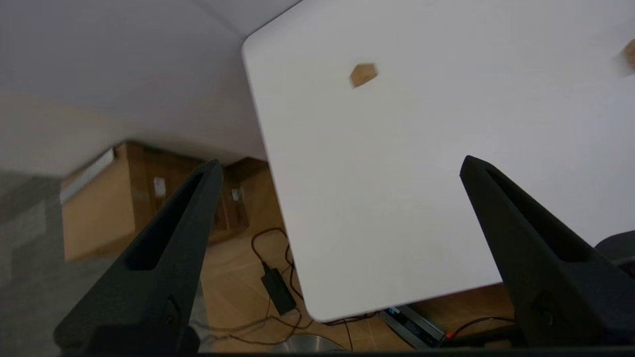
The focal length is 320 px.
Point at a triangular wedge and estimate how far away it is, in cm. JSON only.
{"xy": [363, 74], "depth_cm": 54.6}
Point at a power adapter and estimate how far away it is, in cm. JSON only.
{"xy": [278, 290], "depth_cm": 142.7}
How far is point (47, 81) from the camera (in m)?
0.65
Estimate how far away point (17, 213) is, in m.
2.62
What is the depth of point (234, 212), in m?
1.50
